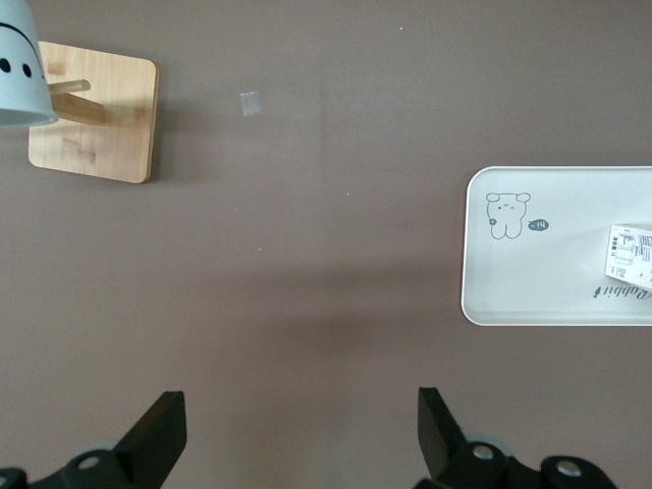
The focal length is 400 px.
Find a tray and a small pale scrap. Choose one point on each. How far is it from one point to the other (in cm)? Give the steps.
Tray: pixel (540, 221), depth: about 53.2 cm
Small pale scrap: pixel (250, 99), depth: about 51.7 cm
Offset across the image: about 42.2 cm
Depth offset = 53.2 - 51.7 = 1.5 cm
Straight-line distance = sqrt(offset across the image^2 + depth offset^2) = sqrt(42.2^2 + 1.5^2) = 42.2 cm
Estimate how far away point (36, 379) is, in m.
0.585
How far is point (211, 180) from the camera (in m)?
0.534
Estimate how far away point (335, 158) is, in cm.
52.6
